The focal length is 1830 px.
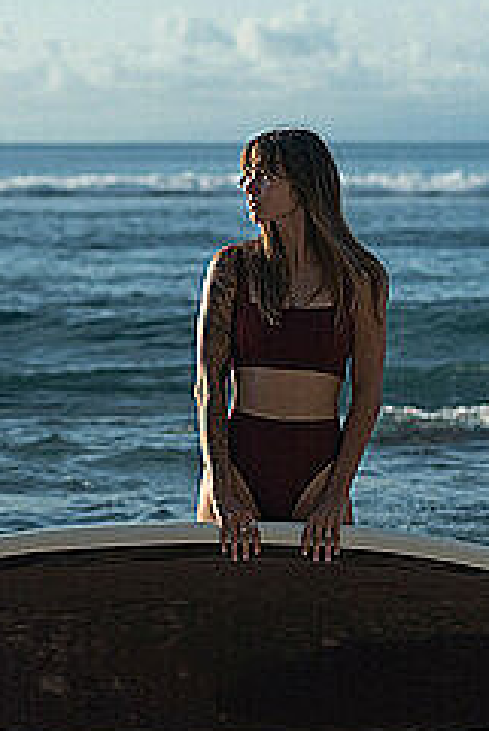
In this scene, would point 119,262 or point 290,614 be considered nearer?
point 290,614

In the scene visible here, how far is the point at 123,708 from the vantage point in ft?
14.3

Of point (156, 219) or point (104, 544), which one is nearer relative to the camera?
point (104, 544)

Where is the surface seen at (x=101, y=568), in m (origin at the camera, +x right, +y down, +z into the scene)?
(-0.33, 0.48, 4.29)

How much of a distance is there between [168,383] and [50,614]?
9.23 m

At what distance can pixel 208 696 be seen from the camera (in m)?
4.34

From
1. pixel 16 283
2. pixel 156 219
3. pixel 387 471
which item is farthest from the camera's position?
pixel 156 219

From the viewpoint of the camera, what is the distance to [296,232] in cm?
421

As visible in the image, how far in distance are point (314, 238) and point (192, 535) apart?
2.41 feet

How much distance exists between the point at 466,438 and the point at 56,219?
20021mm

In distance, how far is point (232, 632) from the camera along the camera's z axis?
169 inches

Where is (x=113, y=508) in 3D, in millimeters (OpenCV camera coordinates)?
(-636, 695, 8934)

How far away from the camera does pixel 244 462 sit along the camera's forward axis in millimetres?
4273

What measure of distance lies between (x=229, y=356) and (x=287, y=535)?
44cm

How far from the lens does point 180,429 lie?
37.9ft

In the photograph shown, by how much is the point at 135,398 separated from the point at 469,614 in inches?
349

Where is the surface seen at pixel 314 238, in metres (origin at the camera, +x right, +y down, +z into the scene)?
(0.16, -0.29, 4.19)

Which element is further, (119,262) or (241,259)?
(119,262)

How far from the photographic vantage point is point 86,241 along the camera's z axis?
1031 inches

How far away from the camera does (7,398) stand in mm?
13012

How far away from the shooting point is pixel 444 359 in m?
15.2

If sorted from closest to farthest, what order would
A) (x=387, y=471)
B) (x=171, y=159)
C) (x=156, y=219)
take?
(x=387, y=471) < (x=156, y=219) < (x=171, y=159)

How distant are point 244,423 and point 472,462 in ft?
20.2
